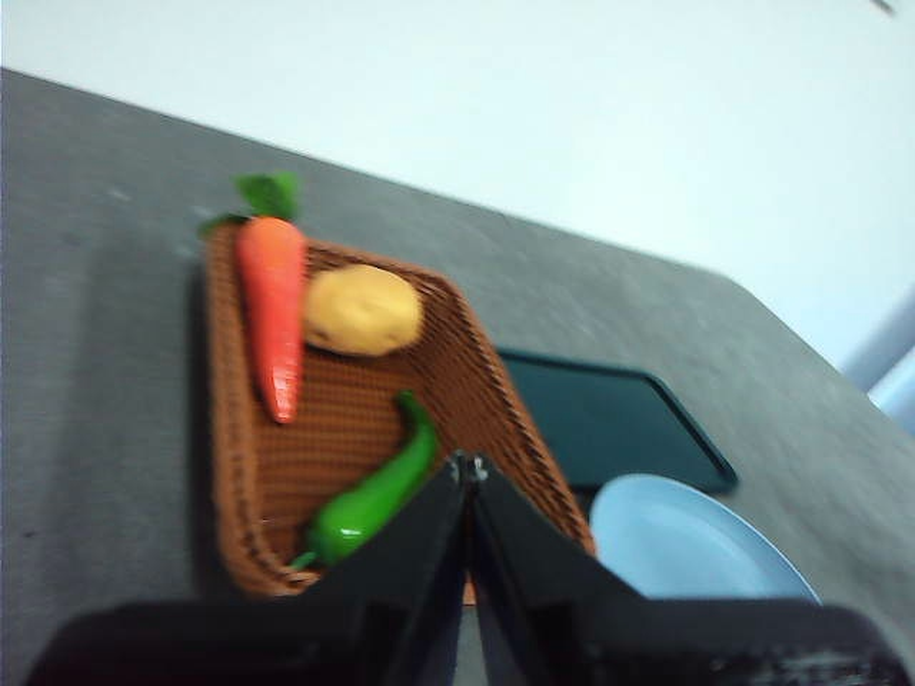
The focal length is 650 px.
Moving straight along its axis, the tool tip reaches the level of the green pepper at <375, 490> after 17.7 cm.
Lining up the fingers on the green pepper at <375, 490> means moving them 4.9 cm left and 12.0 cm down.
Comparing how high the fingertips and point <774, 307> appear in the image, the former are lower.
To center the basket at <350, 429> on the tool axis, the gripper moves 7.5 cm left and 12.5 cm down.
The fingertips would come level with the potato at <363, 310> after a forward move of 30.3 cm.
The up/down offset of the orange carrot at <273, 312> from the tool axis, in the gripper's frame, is 5.1 cm down.
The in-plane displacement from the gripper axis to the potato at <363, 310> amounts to 7.1 cm left and 6.0 cm down.
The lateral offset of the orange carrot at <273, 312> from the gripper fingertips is 12.0 cm left.
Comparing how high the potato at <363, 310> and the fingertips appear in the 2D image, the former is higher.
